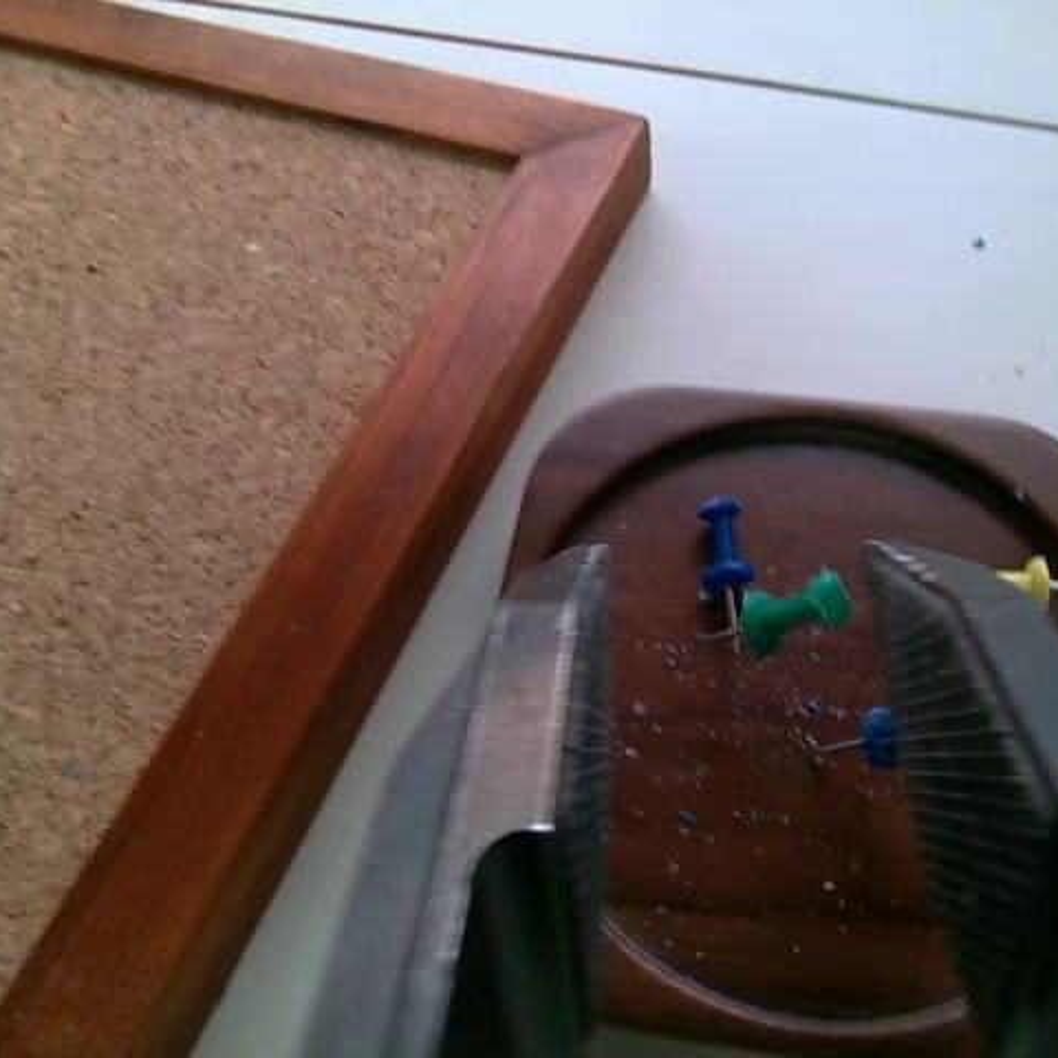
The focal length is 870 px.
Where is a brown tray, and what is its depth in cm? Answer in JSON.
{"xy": [770, 924], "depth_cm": 10.7}
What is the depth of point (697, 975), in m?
0.10
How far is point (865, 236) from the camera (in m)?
0.17
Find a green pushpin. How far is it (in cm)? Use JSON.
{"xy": [825, 600], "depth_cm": 12.1}
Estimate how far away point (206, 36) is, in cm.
19.1
